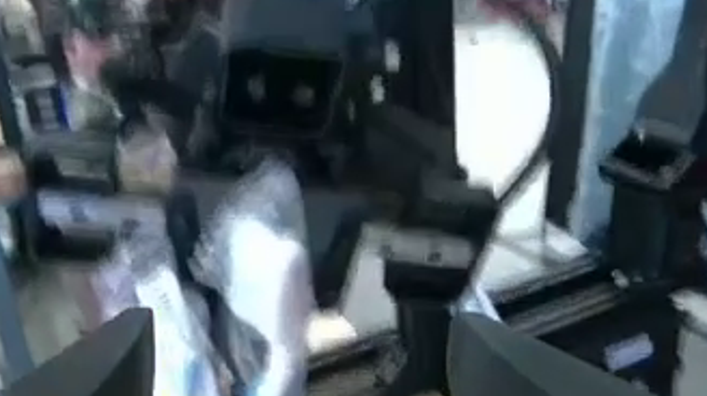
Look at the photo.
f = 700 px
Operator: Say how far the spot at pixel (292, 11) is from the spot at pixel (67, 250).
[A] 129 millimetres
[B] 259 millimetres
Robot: A
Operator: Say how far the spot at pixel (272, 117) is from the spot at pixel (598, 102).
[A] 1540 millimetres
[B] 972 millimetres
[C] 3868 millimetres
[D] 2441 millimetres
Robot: D
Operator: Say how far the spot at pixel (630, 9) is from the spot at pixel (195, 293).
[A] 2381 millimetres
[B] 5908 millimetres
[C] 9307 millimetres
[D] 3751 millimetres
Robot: A
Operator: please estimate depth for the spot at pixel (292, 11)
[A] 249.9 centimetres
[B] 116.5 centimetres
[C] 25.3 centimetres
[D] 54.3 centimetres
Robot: C
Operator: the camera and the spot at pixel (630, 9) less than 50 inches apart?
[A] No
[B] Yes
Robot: A
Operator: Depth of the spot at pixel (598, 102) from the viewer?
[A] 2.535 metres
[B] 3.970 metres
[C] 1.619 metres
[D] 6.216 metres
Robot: A
